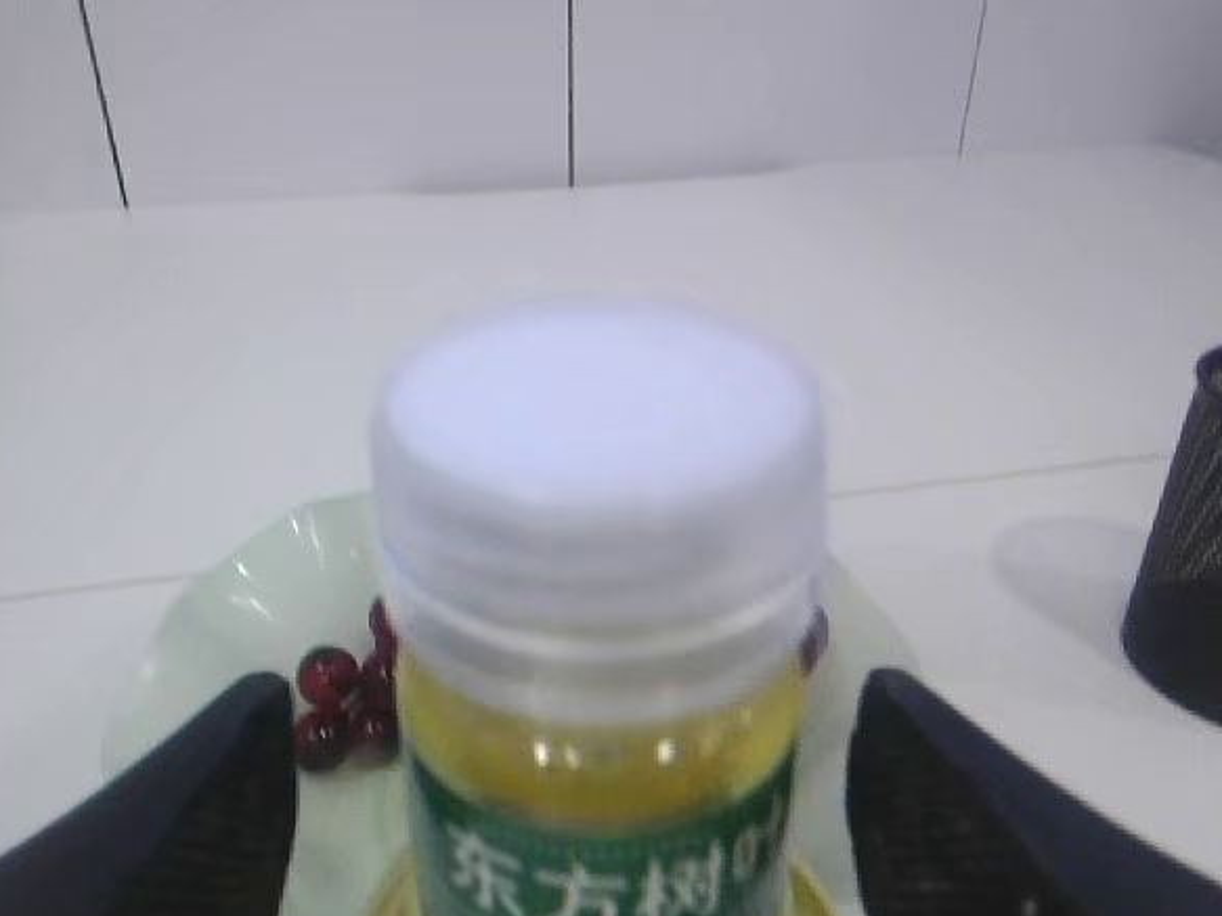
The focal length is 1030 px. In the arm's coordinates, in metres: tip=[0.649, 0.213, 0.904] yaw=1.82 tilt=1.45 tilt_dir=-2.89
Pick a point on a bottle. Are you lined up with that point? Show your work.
Bottle: at (600, 497)
Spot straight below the gripper: (571, 742)
Error right in the picture ≈ 0.001 m
Error up in the picture ≈ -0.024 m, ignoring height (the point only appears above the landing spot because of the viewpoint)
Picture right, in the arm's axes = (cos(yaw), sin(yaw)) = (cos(1.82), sin(1.82)) = (-0.247, 0.969)
Picture up, in the arm's axes = (-sin(yaw), cos(yaw)) = (-0.969, -0.247)
Move = error right × picture right + error up × picture up = 0.001 × (-0.247, 0.969) + (-0.024) × (-0.969, -0.247) = (0.023, 0.007) m
Target = tip + move = (0.649, 0.213) + (0.023, 0.007) = (0.672, 0.220) m
Distance to move = √(0.023² + 0.007²) = 0.024 m
Lined up (within 0.02 m)? 0.024 ≥ 0.02, so no
